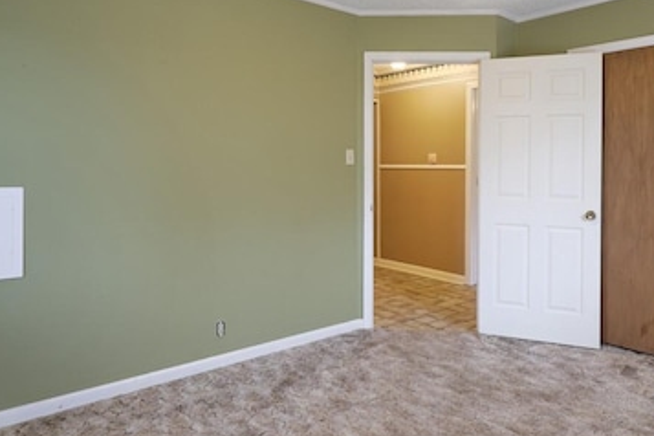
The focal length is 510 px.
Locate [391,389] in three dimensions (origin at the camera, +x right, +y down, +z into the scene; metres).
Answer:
(0.38, 0.96, 2.98)

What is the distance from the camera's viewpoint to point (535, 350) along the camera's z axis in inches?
139

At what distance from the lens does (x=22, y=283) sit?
265 centimetres

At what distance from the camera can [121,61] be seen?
9.30 ft

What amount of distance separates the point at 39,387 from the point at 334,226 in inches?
80.5

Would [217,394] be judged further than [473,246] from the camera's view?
No

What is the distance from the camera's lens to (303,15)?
357 centimetres

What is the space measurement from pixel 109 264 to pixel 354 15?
248cm

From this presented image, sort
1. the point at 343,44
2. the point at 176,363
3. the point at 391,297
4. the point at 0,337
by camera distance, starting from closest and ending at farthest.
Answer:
the point at 0,337
the point at 176,363
the point at 343,44
the point at 391,297

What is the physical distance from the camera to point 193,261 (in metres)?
3.20

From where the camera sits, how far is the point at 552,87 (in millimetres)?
3533

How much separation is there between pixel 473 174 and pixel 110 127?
3736 millimetres

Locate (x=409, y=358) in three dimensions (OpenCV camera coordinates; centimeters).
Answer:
(56, 92, 345)

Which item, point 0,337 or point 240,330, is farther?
point 240,330

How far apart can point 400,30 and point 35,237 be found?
9.16 feet

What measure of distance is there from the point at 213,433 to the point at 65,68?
1.97 meters

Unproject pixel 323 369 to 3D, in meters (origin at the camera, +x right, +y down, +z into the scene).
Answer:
(-0.01, 0.93, 3.28)

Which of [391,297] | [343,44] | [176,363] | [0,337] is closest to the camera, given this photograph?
[0,337]

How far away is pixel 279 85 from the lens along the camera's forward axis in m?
3.49

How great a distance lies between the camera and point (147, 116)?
2.95 metres

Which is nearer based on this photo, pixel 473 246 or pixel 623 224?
pixel 623 224

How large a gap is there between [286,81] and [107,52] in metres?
1.17

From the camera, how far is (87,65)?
108 inches
